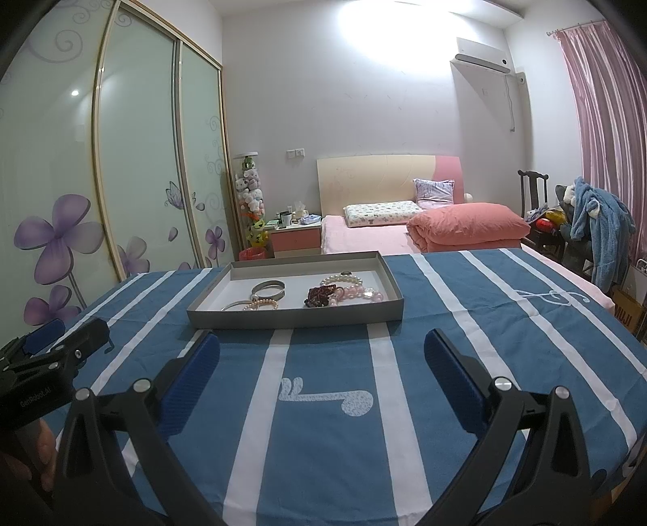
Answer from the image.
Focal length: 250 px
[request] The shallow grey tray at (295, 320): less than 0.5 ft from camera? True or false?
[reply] false
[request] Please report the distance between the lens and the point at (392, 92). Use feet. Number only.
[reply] 6.4
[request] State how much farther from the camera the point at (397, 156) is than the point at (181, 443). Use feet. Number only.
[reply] 6.4
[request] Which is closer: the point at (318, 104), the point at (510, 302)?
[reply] point at (510, 302)
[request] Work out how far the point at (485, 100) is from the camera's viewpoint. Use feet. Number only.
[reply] 6.1
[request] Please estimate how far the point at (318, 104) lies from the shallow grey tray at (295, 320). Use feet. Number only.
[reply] 7.6
